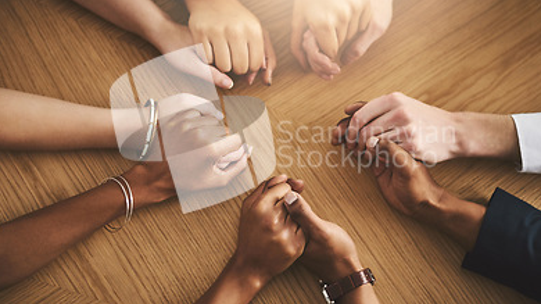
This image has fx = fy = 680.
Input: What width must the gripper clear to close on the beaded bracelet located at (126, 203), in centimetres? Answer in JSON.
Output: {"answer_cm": 6}
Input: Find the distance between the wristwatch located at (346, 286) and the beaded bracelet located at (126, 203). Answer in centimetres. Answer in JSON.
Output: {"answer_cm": 28}
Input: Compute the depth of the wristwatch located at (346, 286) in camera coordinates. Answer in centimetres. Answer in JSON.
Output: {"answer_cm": 81}
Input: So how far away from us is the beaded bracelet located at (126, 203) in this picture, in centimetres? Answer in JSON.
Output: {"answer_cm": 83}
